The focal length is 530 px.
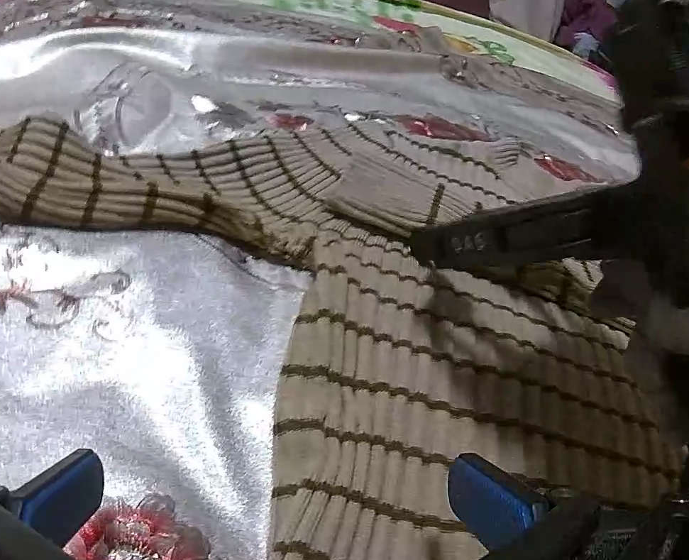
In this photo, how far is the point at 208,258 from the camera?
252mm

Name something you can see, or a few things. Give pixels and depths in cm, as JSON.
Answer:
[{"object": "silver satin bedspread", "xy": [3, 338], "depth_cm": 18.0}, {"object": "beige sweater", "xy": [450, 366], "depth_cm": 23.0}]

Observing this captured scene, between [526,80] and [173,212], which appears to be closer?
[173,212]

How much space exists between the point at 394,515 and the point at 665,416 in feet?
0.383

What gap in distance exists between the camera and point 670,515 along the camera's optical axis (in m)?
0.077

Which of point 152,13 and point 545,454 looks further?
point 152,13

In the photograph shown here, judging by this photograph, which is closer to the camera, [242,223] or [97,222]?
[97,222]

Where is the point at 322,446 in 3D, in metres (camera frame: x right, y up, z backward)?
(-0.007, -0.060, -0.184)

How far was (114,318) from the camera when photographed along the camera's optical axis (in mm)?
206

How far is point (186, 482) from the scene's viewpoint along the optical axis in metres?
0.164

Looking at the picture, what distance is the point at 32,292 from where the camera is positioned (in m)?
0.202

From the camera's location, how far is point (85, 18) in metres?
0.563

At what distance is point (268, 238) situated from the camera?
266mm

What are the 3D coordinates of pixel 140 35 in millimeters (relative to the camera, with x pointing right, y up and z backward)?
(-185, 238, -438)

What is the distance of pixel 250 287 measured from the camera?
0.809 feet

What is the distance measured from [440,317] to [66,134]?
0.728ft

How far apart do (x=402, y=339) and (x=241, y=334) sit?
0.233 ft

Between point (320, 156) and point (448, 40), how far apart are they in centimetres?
59.6
